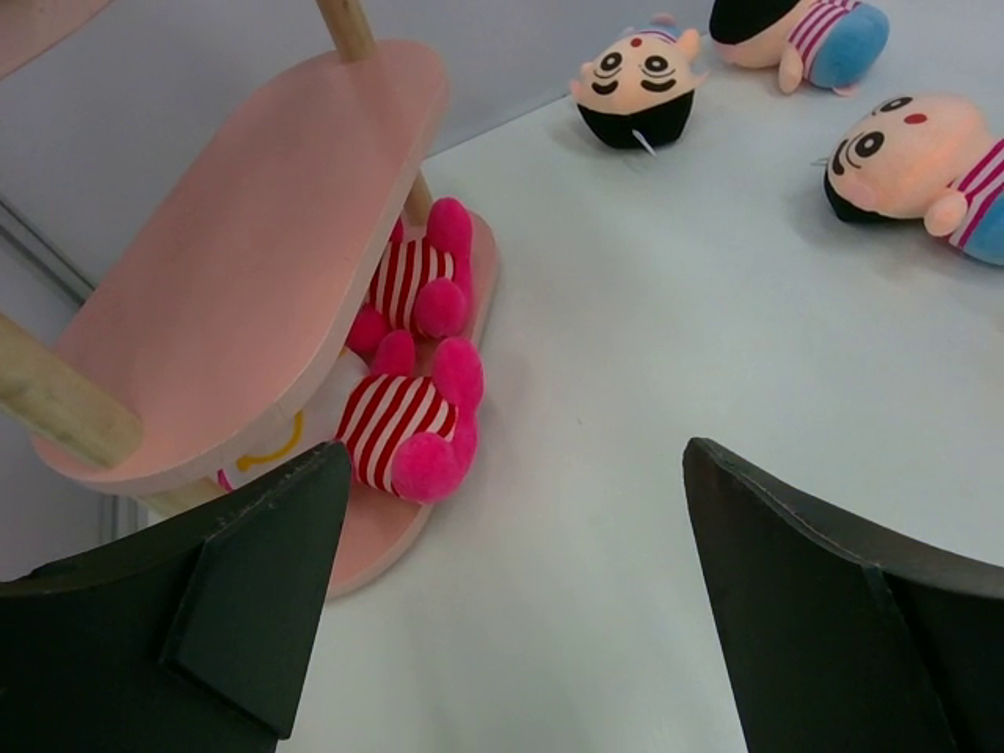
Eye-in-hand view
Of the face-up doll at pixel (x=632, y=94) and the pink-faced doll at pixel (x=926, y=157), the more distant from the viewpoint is the face-up doll.
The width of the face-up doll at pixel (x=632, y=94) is 13.8 centimetres.
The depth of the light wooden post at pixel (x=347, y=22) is 45.5 centimetres.
